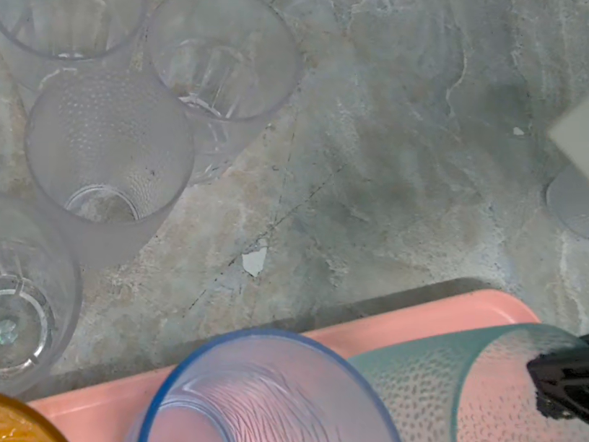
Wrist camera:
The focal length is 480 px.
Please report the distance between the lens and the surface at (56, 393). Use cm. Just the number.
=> 24.7
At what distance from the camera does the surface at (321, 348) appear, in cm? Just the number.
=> 16.1
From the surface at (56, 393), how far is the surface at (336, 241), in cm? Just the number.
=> 20.4
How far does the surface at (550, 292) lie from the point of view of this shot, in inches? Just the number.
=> 15.9
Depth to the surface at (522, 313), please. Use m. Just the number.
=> 0.381
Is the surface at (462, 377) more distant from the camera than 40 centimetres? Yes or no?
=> no
